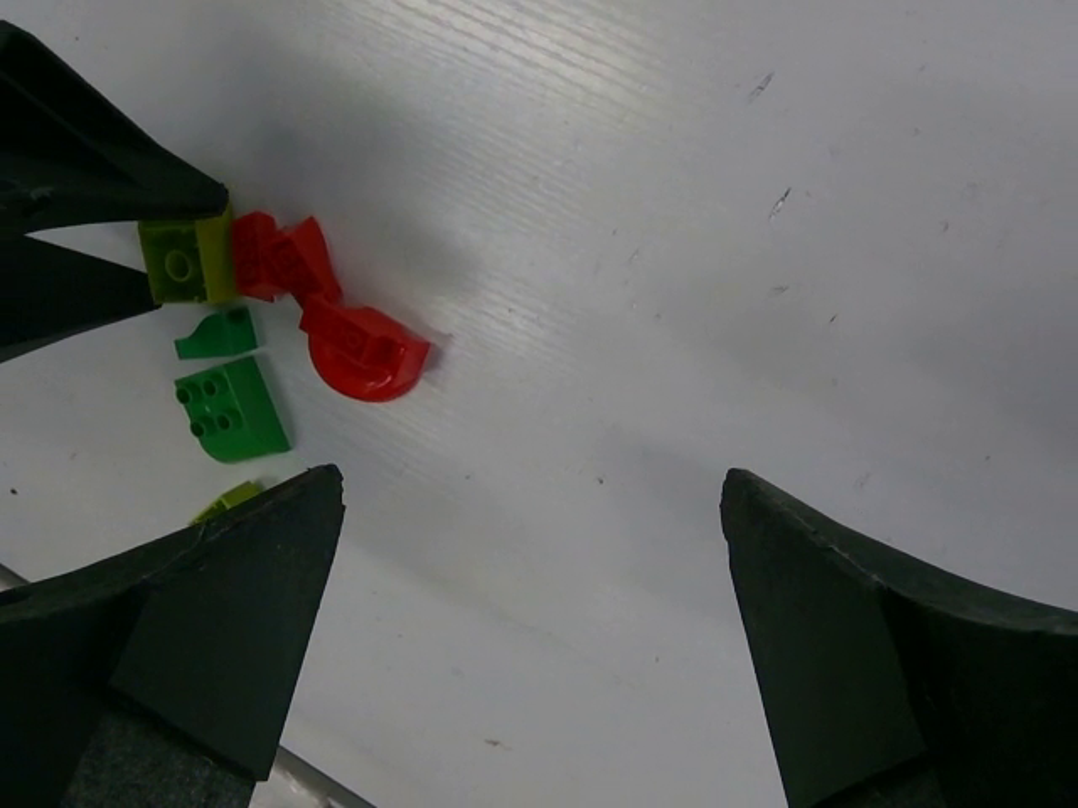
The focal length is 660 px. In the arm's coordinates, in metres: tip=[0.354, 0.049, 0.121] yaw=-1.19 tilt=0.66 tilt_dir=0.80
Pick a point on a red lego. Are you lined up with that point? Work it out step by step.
Red lego: at (368, 357)
Going straight down, the gripper lands at: (628, 371)
Offset right in the image: about -0.100 m
Offset up in the image: about 0.002 m
Image right, in the arm's axes = (cos(yaw), sin(yaw)) = (cos(-1.19), sin(-1.19)) = (0.372, -0.928)
Image up, in the arm's axes = (-sin(yaw), cos(yaw)) = (0.928, 0.372)
Move = offset right * image right + offset up * image up = -0.100 * (0.372, -0.928) + 0.002 * (0.928, 0.372) = (-0.035, 0.094) m
Target = tip + move = (0.354, 0.049) + (-0.035, 0.094) = (0.319, 0.143) m
Distance to move = sqrt((-0.035)^2 + 0.094^2) = 0.100 m
Lined up (within 0.02 m)? 0.100 >= 0.02, so no
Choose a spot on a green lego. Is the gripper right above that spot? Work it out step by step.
Green lego: at (226, 399)
Going straight down, the gripper lands at: (628, 371)
Offset right in the image: about -0.175 m
Offset up in the image: about -0.022 m
Image right, in the arm's axes = (cos(yaw), sin(yaw)) = (cos(-1.19), sin(-1.19)) = (0.372, -0.928)
Image up, in the arm's axes = (-sin(yaw), cos(yaw)) = (0.928, 0.372)
Move = offset right * image right + offset up * image up = -0.175 * (0.372, -0.928) + (-0.022) * (0.928, 0.372) = (-0.086, 0.154) m
Target = tip + move = (0.354, 0.049) + (-0.086, 0.154) = (0.268, 0.203) m
Distance to move = sqrt((-0.086)^2 + 0.154^2) = 0.176 m
Lined up (within 0.02 m)? 0.176 >= 0.02, so no
